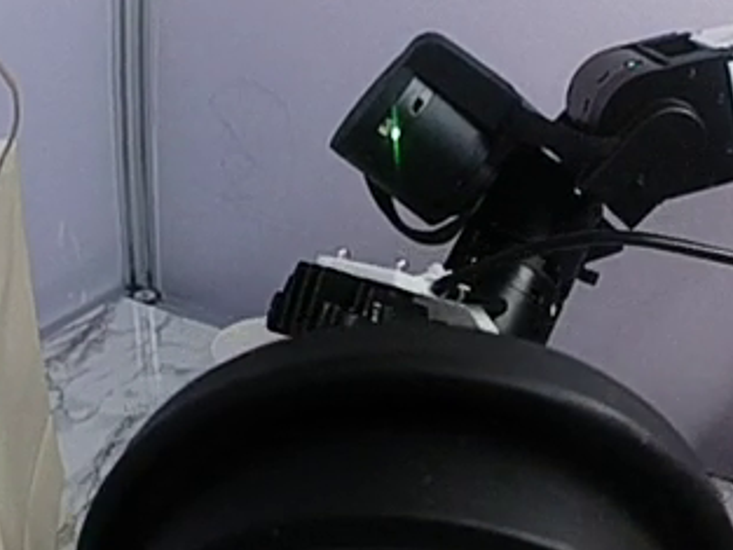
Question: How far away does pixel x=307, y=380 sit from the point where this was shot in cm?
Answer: The camera is 7.8 cm from pixel x=307, y=380.

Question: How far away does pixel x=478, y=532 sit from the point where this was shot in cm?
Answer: The camera is 6.7 cm from pixel x=478, y=532.

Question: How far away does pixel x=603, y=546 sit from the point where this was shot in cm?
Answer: The camera is 6.9 cm from pixel x=603, y=546.

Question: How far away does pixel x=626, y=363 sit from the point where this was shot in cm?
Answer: The camera is 72.2 cm from pixel x=626, y=363.

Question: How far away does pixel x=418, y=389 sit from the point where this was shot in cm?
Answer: The camera is 7.8 cm from pixel x=418, y=389.

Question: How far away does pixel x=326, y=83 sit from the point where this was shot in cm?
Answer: The camera is 77.4 cm from pixel x=326, y=83.

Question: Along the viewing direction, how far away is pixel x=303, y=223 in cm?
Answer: Looks like 84.4 cm.

